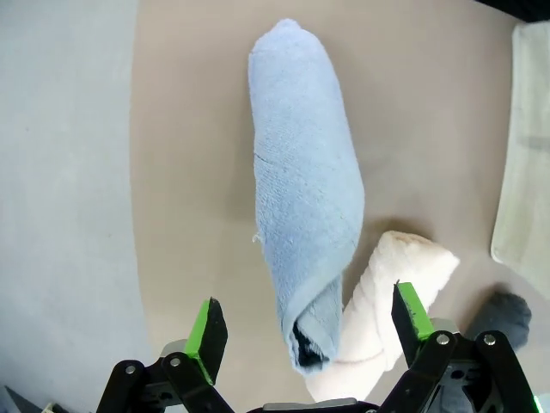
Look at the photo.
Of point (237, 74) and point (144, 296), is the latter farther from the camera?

yes

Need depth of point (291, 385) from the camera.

0.384 metres

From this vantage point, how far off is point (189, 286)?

0.353 metres

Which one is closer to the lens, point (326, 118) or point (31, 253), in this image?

point (326, 118)

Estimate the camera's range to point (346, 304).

0.337 metres

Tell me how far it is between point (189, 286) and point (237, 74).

0.241 metres

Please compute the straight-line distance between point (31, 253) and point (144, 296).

1.711 metres

